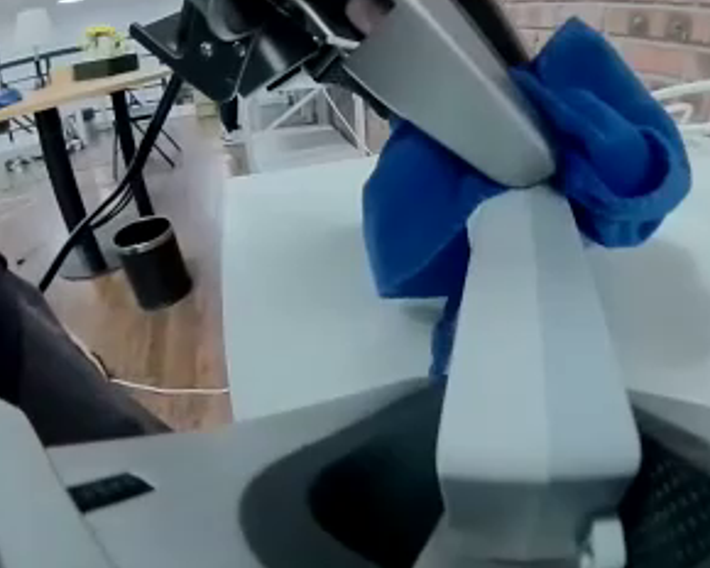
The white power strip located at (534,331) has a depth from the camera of 80 millimetres.
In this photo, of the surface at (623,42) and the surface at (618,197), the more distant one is the surface at (623,42).
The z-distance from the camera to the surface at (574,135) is 91 millimetres.
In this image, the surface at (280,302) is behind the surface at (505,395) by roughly 107 millimetres.
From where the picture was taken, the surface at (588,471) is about 57 millimetres away.
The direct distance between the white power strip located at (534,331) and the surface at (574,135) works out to 62 millimetres.
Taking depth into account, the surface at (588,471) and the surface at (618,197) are 79 millimetres apart.
